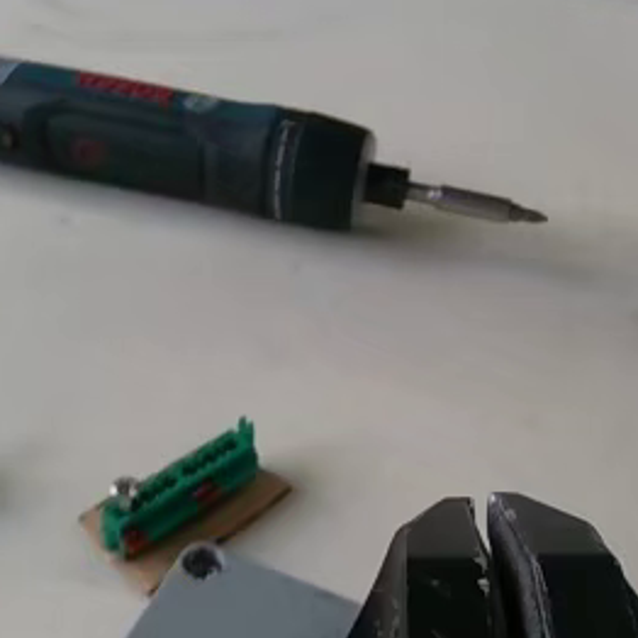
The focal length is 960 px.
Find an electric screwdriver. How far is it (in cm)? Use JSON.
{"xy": [137, 130], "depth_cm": 33.1}
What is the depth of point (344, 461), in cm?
28.1
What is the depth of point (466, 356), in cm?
32.1
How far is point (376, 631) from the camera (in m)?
0.072
